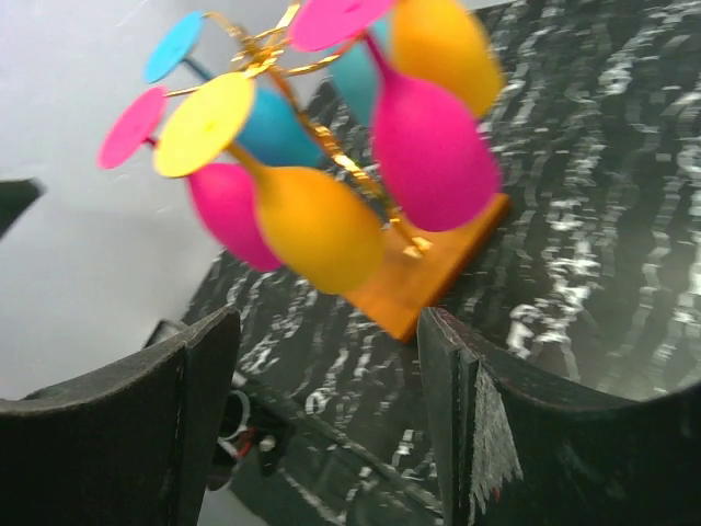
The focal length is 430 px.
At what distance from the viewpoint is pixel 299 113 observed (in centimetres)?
37.7

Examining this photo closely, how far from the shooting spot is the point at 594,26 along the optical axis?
0.572 meters

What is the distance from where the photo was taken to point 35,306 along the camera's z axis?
659 millimetres

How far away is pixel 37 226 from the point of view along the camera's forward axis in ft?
2.085

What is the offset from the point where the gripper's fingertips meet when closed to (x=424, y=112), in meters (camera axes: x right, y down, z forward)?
(0.054, -0.114, 0.120)

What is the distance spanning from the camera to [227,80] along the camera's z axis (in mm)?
260

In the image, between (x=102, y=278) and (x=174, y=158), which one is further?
(x=102, y=278)

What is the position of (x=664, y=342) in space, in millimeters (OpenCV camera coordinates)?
(270, 65, 368)

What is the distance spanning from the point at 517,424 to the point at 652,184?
47.3 centimetres

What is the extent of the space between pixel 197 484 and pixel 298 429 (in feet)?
1.496

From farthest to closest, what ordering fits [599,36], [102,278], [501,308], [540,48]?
[102,278]
[540,48]
[599,36]
[501,308]

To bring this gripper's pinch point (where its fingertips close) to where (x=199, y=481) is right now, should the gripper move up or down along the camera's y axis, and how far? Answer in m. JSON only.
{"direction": "down", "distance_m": 0.038}

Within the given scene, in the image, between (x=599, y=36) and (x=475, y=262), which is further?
(x=599, y=36)

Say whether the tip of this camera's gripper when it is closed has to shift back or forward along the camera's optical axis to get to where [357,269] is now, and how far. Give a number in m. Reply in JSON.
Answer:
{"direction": "forward", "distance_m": 0.192}

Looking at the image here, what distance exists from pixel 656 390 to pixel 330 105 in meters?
0.707

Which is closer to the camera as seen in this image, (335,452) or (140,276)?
(335,452)

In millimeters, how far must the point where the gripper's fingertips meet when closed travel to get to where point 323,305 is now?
461

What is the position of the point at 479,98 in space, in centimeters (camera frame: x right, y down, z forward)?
(10.5, -13.9, 35.2)

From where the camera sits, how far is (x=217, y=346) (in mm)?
124

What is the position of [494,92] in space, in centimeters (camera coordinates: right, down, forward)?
(12.1, -14.7, 36.1)

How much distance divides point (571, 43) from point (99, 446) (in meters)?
0.700

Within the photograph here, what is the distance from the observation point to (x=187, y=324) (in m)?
0.773

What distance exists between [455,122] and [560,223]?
0.255 meters

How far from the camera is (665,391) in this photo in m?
0.352

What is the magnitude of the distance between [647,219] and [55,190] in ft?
2.534

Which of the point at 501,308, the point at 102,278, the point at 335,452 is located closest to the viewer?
the point at 501,308

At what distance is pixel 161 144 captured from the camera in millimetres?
265
